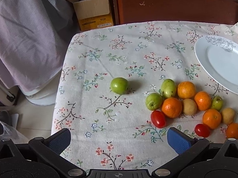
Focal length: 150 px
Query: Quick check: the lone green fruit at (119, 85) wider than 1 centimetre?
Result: Yes
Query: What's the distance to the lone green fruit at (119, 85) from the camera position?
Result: 243 millimetres
